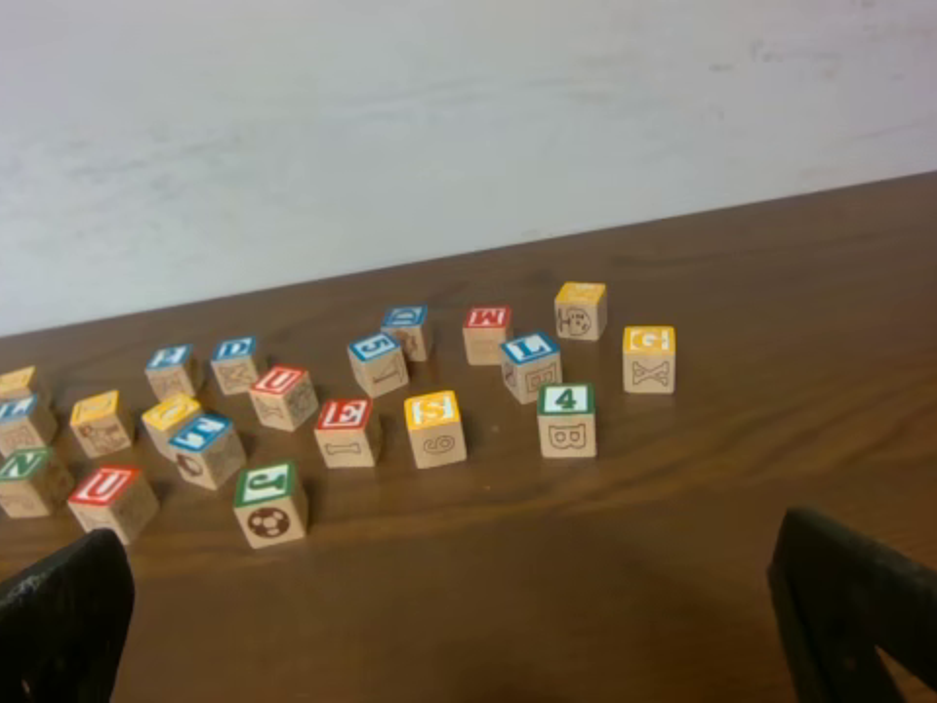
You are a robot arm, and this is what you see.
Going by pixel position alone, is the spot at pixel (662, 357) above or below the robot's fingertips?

Above

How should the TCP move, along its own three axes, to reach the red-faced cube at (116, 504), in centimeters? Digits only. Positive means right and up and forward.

(-17.6, -14.9, 20.4)

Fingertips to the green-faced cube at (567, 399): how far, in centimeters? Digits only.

26.4

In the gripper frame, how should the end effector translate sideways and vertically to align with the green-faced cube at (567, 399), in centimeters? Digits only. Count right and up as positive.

(7.0, -9.9)

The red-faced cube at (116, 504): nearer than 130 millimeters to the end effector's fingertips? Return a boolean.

False

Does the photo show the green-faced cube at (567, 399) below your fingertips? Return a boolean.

False

